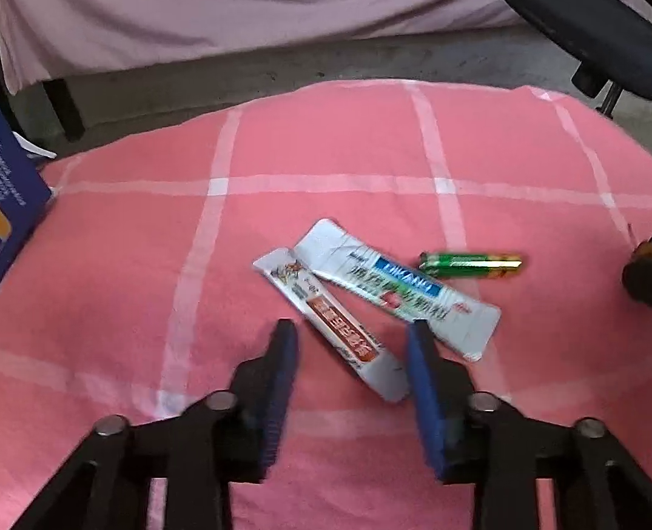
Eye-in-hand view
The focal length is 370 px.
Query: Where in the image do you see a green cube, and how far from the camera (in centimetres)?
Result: I can't spot any green cube.
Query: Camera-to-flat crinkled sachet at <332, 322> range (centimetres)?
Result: That's 12.2 centimetres.
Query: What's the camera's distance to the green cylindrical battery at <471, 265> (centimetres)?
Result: Roughly 13.5 centimetres.
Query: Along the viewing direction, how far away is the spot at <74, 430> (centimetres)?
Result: Approximately 9.3 centimetres.
